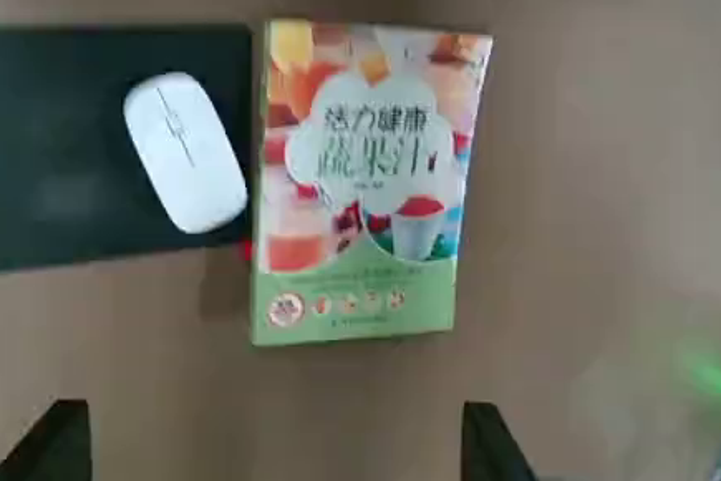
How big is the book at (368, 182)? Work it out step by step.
Real span ~ 24.1 cm
Edge pixels: (359, 337), (378, 27)
Span in the image = sqrt((378 - 359)**2 + (337 - 27)**2) = 311 px
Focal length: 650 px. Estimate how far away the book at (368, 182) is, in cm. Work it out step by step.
Distance = focal length * real span / span in the image = 650 * 24.1 / 311 = 50.4 cm
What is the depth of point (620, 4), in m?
0.53
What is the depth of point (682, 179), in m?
0.64
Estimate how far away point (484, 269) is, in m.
0.59
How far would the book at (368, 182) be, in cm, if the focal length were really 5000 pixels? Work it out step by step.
Distance = focal length * real span / span in the image = 5000 * 24.1 / 311 = 387.5 cm
